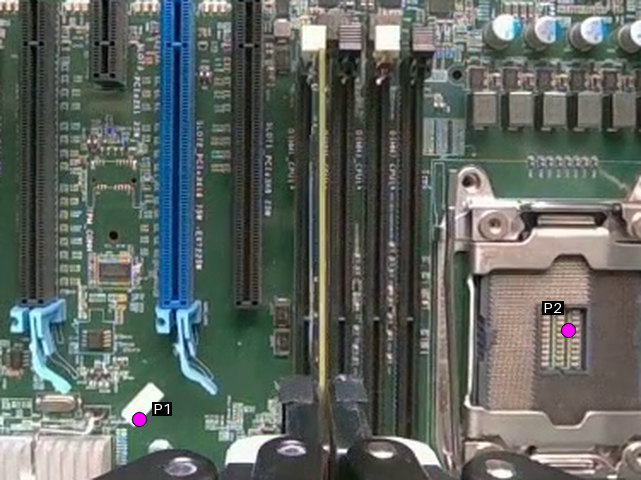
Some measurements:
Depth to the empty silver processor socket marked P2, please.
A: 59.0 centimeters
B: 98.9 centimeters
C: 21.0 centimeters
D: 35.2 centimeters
C

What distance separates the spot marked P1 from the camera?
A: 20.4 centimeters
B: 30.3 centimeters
A

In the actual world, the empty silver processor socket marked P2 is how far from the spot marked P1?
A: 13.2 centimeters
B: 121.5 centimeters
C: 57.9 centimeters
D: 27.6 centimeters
A

